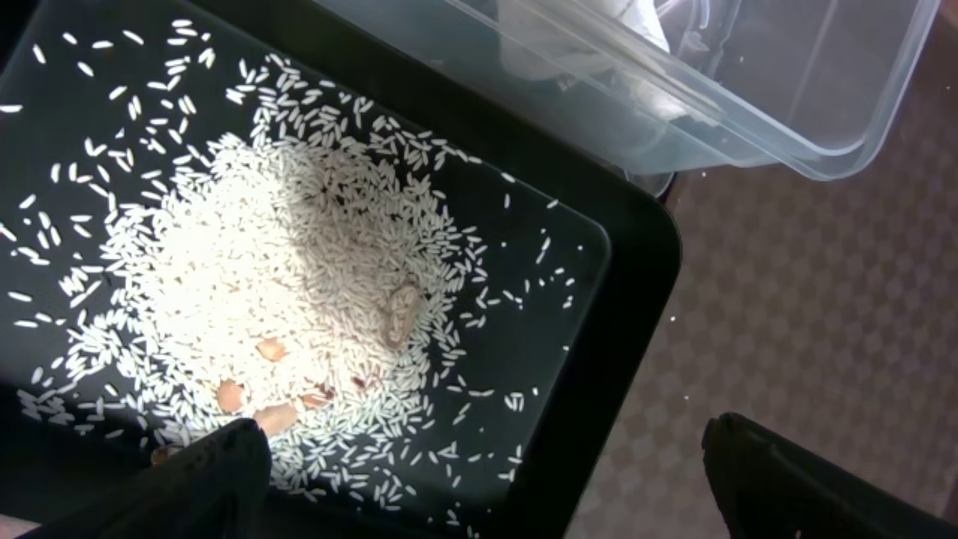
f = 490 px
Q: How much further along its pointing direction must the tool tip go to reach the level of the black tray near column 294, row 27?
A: 0.133 meters.
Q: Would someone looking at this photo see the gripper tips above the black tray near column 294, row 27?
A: No.
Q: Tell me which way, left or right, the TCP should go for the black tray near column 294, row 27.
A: Left, as far as I can tell.
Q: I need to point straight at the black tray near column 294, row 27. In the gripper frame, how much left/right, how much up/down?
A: Go 0.071 meters to the left and 0.074 meters up.
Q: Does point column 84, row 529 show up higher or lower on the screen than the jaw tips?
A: In the image, point column 84, row 529 appears lower than the jaw tips.
